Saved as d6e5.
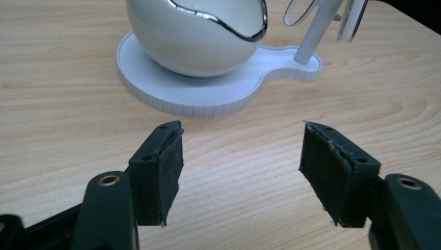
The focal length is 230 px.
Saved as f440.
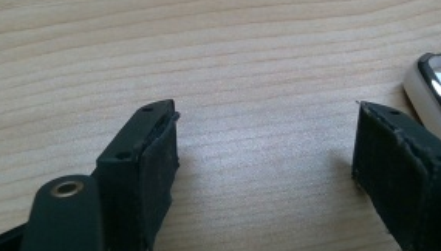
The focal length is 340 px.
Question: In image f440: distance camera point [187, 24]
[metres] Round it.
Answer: 0.14 metres

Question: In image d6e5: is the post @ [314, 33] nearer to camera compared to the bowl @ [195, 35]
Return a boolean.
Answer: False

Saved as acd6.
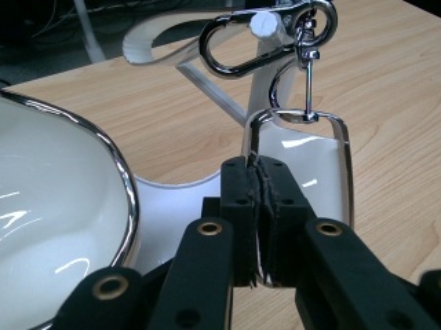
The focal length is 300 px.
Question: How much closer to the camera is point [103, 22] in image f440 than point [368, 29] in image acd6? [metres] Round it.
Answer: 0.28 metres

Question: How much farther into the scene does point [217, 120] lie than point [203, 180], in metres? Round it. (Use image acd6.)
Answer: 0.06 metres

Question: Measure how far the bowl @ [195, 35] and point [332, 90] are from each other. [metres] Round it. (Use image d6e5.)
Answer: 0.21 metres

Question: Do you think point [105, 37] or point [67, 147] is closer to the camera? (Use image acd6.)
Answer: Point [67, 147]

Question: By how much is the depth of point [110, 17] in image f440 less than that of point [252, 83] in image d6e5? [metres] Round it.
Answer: 0.11 metres

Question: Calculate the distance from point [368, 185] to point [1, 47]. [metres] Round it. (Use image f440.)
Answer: 0.14 metres

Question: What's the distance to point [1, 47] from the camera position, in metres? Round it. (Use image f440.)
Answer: 0.13 metres

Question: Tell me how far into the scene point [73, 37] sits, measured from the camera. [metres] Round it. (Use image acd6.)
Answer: 1.57 metres

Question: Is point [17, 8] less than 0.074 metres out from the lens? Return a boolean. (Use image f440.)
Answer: False

